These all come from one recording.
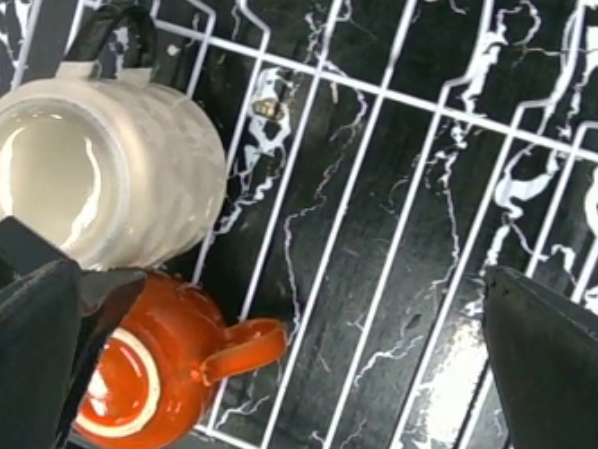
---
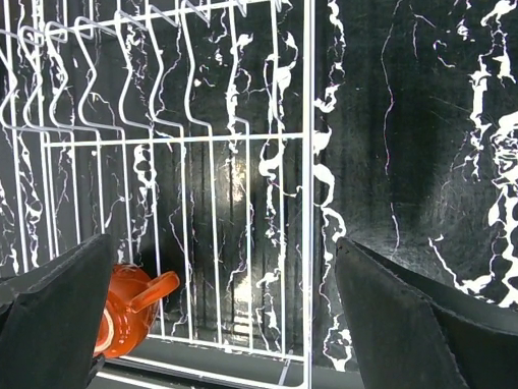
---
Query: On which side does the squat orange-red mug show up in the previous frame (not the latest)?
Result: Left.
